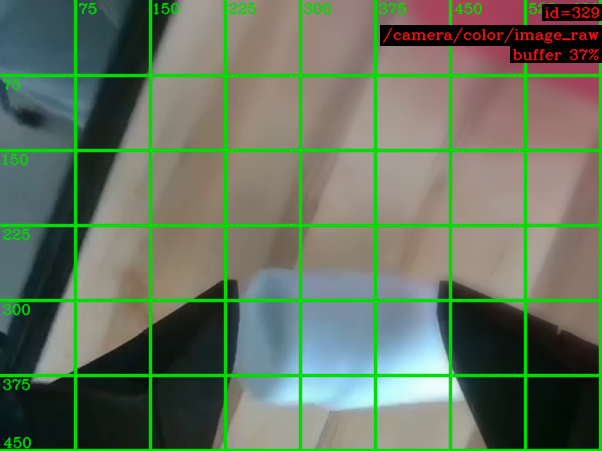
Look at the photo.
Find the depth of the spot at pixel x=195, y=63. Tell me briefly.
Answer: The depth of the spot at pixel x=195, y=63 is 17.9 cm.
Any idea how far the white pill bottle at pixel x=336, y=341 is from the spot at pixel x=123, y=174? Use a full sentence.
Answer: From the white pill bottle at pixel x=336, y=341 to the spot at pixel x=123, y=174 it is 12.0 cm.
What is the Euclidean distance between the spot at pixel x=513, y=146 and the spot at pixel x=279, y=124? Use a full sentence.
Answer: The direct distance between the spot at pixel x=513, y=146 and the spot at pixel x=279, y=124 works out to 9.3 cm.
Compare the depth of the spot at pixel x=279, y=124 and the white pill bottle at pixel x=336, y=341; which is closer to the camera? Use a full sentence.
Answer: Comparing the spot at pixel x=279, y=124 and the white pill bottle at pixel x=336, y=341, the smaller distance from the camera belongs to the white pill bottle at pixel x=336, y=341.
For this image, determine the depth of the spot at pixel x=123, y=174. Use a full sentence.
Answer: In camera coordinates, the spot at pixel x=123, y=174 has a depth of 18.0 cm.
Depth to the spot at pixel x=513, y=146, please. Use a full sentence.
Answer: The camera sees the spot at pixel x=513, y=146 at a depth of 15.3 cm.
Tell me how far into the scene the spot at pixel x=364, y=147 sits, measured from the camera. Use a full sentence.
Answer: The camera sees the spot at pixel x=364, y=147 at a depth of 16.4 cm.
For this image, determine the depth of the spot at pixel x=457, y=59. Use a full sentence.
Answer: The camera is separated from the spot at pixel x=457, y=59 by 15.9 cm.
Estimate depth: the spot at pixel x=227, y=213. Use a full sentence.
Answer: In camera coordinates, the spot at pixel x=227, y=213 has a depth of 17.2 cm.
